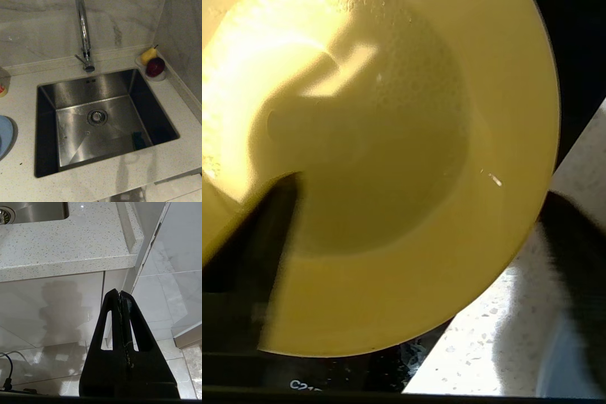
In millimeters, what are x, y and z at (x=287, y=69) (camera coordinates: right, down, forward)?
(-42, -48, 129)

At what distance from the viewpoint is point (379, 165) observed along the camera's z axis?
0.138 m

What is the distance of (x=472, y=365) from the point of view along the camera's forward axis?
0.175 metres

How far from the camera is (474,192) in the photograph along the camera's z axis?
5.15 inches

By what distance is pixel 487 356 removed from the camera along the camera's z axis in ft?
0.570

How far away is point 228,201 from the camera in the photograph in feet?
0.440

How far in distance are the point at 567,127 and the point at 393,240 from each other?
3.16 inches

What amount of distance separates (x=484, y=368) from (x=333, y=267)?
0.093 meters

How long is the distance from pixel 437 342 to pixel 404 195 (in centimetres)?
7.6

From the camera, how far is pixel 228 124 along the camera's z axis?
13.1 cm

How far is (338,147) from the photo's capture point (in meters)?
0.136

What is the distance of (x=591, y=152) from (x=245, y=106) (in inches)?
5.29

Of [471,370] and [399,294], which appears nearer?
[399,294]

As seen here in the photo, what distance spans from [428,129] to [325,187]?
44 mm

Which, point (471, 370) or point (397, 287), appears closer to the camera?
point (397, 287)

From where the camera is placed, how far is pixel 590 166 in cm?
15.0

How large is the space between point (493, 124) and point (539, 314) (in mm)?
95

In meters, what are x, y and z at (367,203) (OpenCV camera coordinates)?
(-0.014, 0.001, 0.140)

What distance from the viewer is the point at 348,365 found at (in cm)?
16.4

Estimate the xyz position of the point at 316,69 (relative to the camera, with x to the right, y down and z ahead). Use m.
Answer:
(-0.032, -0.048, 0.130)

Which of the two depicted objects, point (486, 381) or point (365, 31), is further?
point (486, 381)
